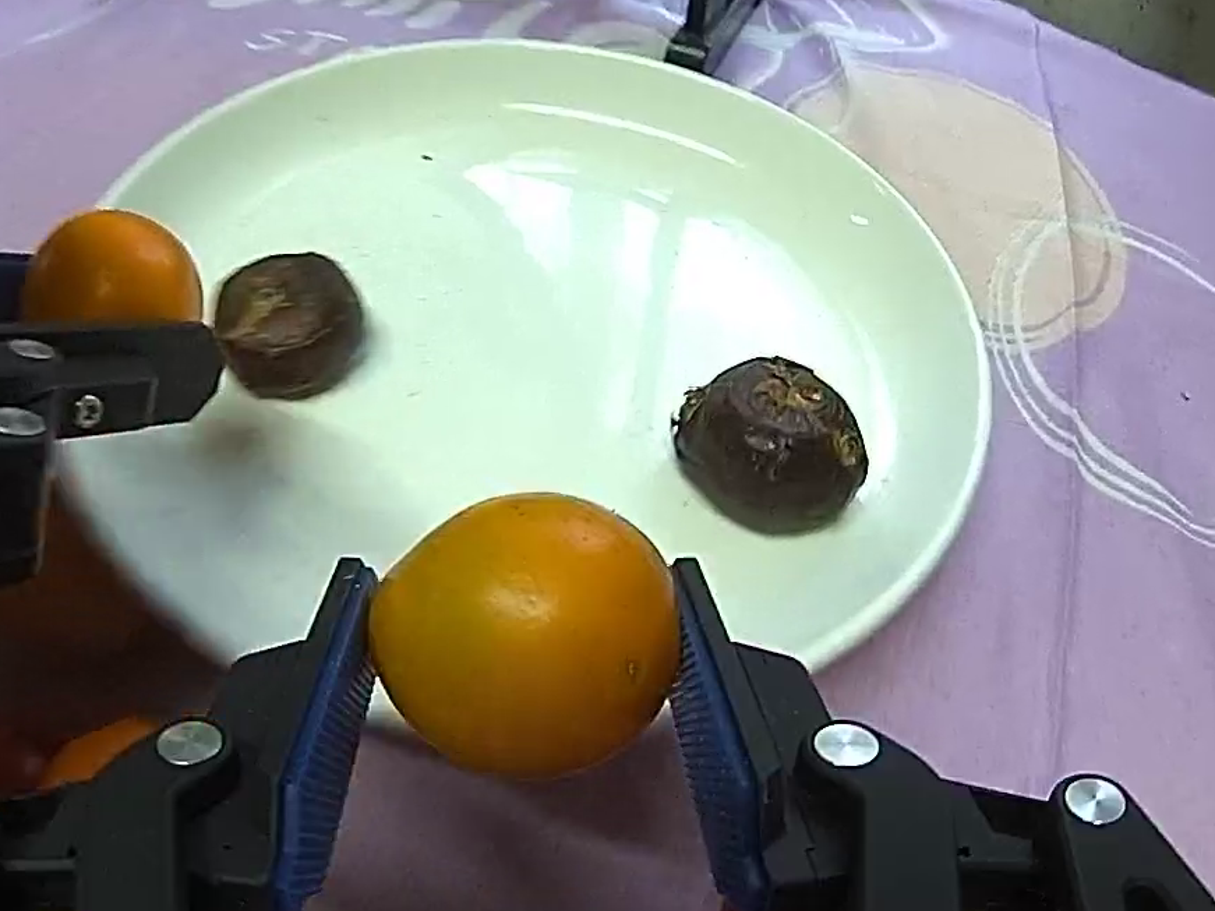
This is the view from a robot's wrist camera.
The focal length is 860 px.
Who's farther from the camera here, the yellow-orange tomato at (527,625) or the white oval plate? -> the white oval plate
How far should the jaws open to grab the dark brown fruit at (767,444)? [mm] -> ~40 mm
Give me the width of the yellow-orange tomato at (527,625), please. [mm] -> ~37 mm
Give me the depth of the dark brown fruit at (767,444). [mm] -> ~189 mm
